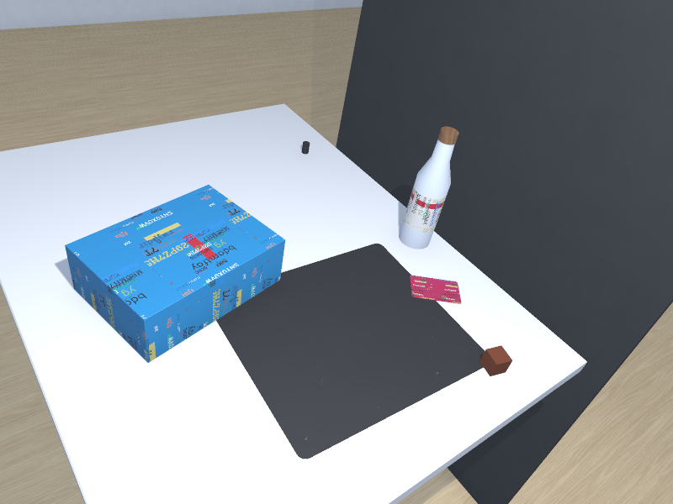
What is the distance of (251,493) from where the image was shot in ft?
2.063

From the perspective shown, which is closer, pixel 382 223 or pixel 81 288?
pixel 81 288

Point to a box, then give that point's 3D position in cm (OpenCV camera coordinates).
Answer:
(175, 268), at (-22.3, 2.3, 75.5)

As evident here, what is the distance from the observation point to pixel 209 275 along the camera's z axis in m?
0.756

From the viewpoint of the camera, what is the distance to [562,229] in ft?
3.530

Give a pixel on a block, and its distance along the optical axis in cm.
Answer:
(495,360), 80.2 cm

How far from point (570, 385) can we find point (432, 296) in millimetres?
466

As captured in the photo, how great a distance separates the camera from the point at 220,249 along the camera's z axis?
0.800 metres

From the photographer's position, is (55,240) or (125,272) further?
(55,240)

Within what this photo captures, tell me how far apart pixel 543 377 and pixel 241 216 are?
1.734 feet

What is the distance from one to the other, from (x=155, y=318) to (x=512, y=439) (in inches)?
40.12

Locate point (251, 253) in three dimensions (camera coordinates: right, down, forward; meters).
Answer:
(-0.125, 0.002, 0.803)

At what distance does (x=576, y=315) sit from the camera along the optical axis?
1.107 metres

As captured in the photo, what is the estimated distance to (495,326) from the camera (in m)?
0.899

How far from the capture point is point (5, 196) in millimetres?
942

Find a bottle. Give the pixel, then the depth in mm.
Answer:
(429, 193), 938 mm

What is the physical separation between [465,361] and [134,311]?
48.1 cm

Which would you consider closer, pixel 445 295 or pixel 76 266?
pixel 76 266

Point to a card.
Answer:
(435,289)

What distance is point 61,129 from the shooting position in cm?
262.6

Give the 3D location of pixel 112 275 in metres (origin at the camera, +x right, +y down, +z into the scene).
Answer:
(-0.298, 0.031, 0.727)
